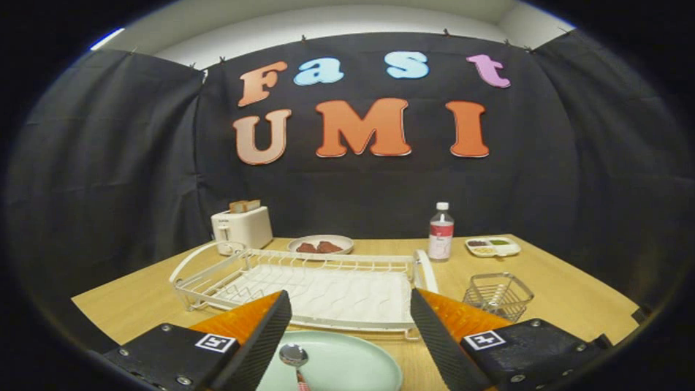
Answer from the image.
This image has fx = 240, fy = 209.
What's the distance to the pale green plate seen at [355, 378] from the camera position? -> Somewhere near 19.5 centimetres.
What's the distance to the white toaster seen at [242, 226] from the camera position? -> Somewhere near 65.7 centimetres.
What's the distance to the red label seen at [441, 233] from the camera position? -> Somewhere near 56.4 centimetres.
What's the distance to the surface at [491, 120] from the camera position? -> Somewhere near 77.5 centimetres.
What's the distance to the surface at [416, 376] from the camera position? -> Somewhere near 20.1 centimetres.
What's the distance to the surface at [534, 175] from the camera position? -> Somewhere near 74.3 centimetres.
